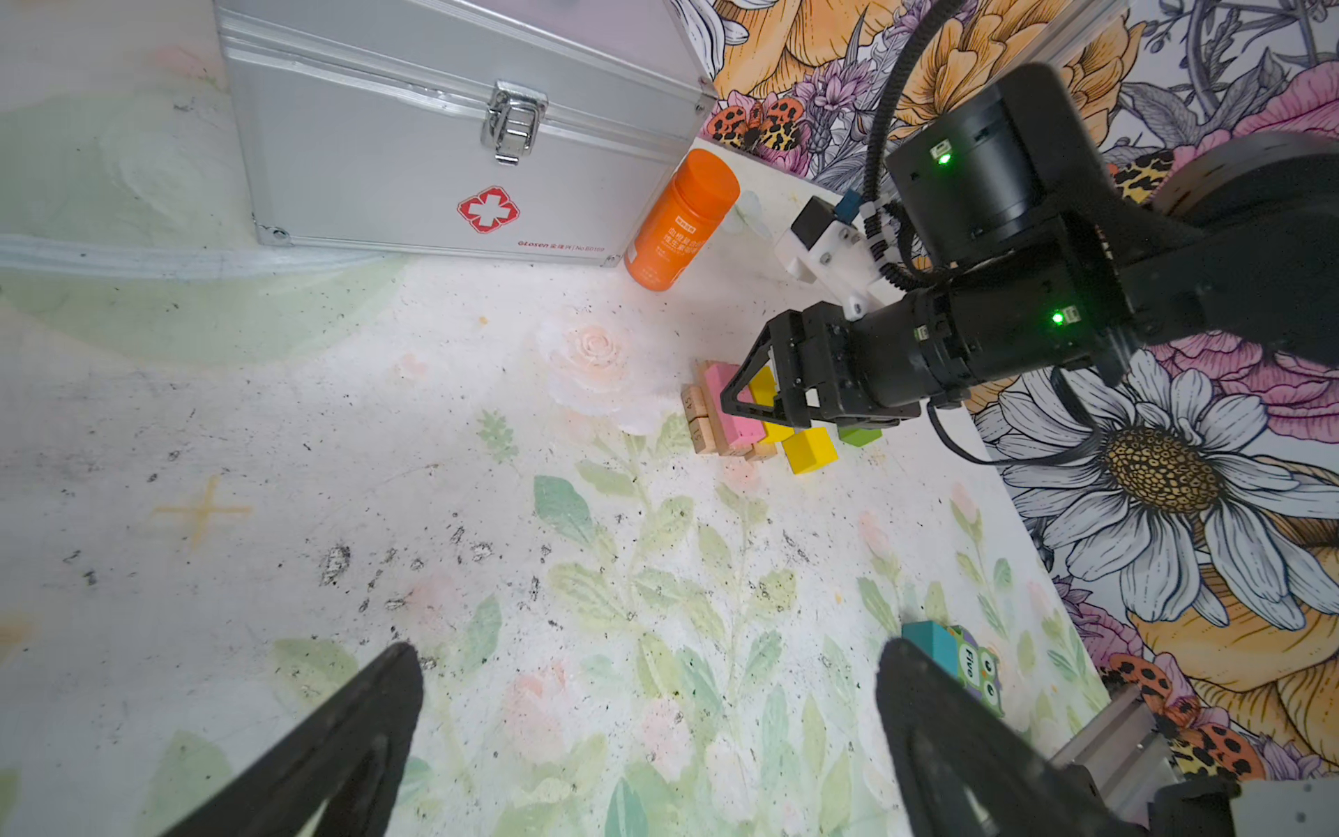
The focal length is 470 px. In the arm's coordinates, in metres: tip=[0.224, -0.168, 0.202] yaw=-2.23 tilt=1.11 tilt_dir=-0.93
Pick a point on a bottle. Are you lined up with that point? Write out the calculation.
Bottle: at (681, 217)
Going straight down, the gripper lands at: (463, 707)
Error right in the picture ≈ 0.086 m
Error up in the picture ≈ 0.310 m
Picture right, in the arm's axes = (cos(yaw), sin(yaw)) = (cos(-2.23), sin(-2.23)) = (-0.612, -0.790)
Picture up, in the arm's axes = (-sin(yaw), cos(yaw)) = (0.790, -0.612)
Move = error right × picture right + error up × picture up = 0.086 × (-0.612, -0.790) + 0.310 × (0.790, -0.612) = (0.192, -0.258) m
Target = tip + move = (0.224, -0.168) + (0.192, -0.258) = (0.416, -0.426) m
Distance to move = √(0.192² + (-0.258)²) = 0.322 m
Lined up (within 0.02 m)? 0.322 ≥ 0.02, so no
